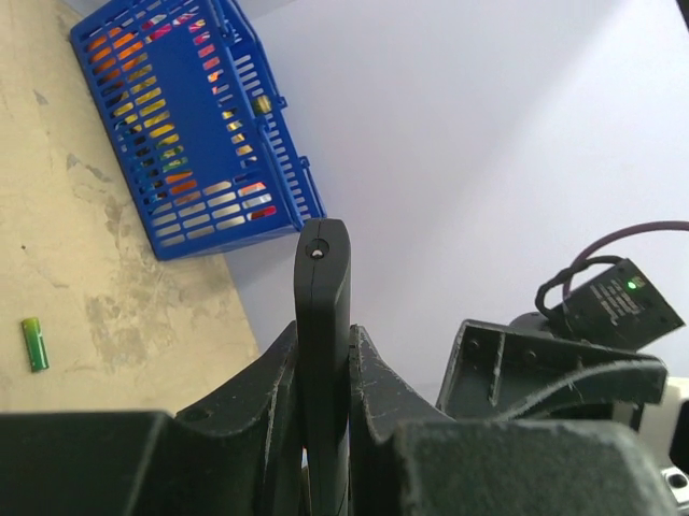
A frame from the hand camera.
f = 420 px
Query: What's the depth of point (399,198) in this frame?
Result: about 792 mm
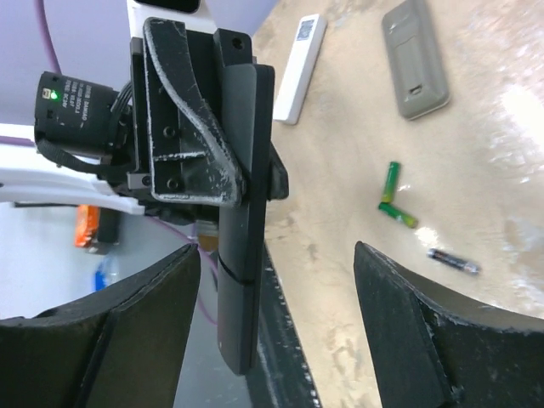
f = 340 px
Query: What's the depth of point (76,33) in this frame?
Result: about 538 mm
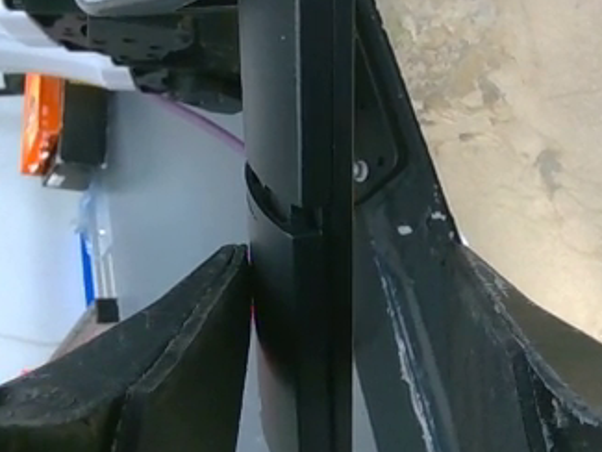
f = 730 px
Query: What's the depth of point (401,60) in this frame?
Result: about 439 mm
